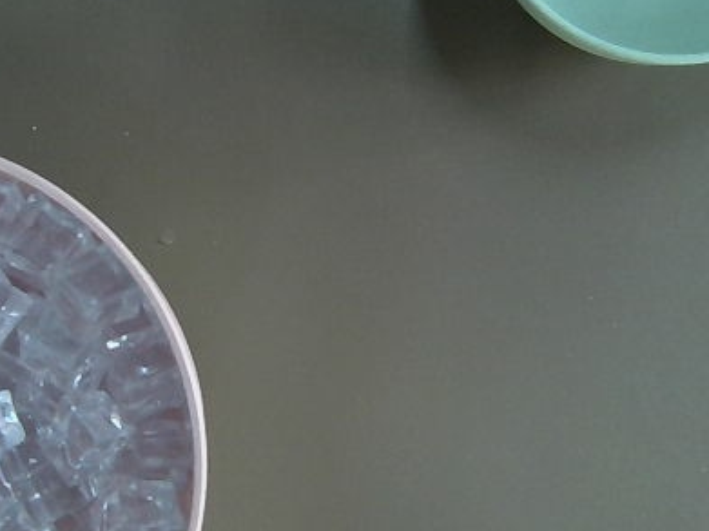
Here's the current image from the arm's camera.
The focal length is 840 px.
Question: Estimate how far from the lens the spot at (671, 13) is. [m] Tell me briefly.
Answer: Roughly 0.320m from the viewpoint.

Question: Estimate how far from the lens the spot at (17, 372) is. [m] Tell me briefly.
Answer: Roughly 0.286m from the viewpoint.

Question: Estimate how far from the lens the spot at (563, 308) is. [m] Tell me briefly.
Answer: Roughly 0.342m from the viewpoint.

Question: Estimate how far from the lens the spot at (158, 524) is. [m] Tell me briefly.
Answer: Roughly 0.275m from the viewpoint.

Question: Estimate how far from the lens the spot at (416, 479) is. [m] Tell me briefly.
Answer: Roughly 0.344m from the viewpoint.

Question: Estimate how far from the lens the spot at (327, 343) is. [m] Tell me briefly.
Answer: Roughly 0.343m from the viewpoint.

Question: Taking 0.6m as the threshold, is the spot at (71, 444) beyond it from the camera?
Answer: No.

